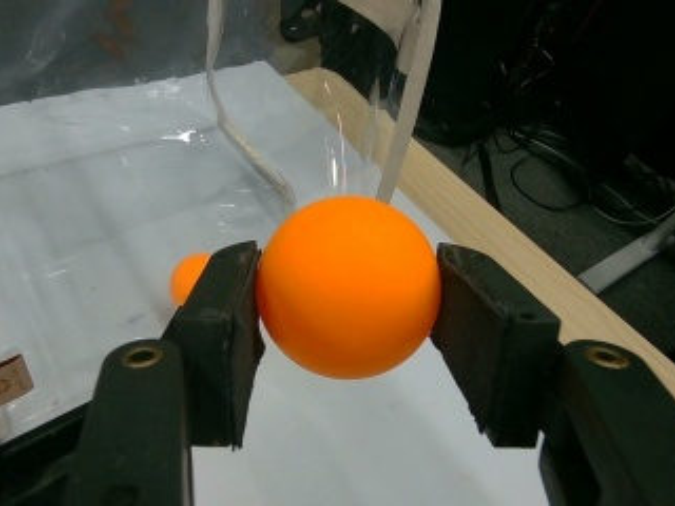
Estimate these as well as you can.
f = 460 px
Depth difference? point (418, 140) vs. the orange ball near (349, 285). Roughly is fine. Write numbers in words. One hundred fifty-six centimetres.
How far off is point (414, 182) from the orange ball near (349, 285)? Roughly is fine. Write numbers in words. Forty centimetres.
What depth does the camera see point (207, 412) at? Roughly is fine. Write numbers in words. Seven centimetres.
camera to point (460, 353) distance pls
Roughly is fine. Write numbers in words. Nine centimetres.
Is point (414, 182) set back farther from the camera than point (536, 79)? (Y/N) N.
